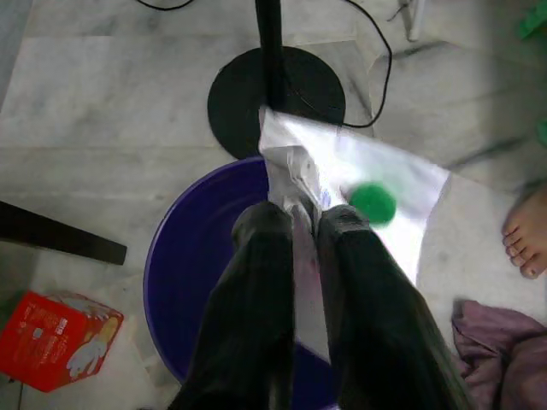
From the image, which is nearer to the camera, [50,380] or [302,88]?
[50,380]

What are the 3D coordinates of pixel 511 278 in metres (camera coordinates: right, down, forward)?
(0.425, 0.134, 0.613)

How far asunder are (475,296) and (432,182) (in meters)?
0.579

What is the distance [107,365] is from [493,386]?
61.8 cm

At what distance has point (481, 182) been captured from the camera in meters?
0.658

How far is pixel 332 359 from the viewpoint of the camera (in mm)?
65

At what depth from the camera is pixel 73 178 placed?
2.290ft

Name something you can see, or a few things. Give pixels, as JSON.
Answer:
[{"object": "thin white wrapper", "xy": [375, 223]}]

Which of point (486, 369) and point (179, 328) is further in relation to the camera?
point (486, 369)

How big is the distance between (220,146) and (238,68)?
0.570 feet

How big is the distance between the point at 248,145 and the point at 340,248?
0.624m

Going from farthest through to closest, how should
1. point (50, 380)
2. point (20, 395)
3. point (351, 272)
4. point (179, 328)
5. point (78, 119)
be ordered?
point (78, 119)
point (20, 395)
point (50, 380)
point (179, 328)
point (351, 272)

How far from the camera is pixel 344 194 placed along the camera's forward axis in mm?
126

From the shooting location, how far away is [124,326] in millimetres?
616

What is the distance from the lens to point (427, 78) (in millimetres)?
725

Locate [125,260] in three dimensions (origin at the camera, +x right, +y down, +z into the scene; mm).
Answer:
(-273, 108, 649)

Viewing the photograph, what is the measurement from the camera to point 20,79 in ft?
2.548

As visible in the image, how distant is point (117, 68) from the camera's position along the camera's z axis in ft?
2.544
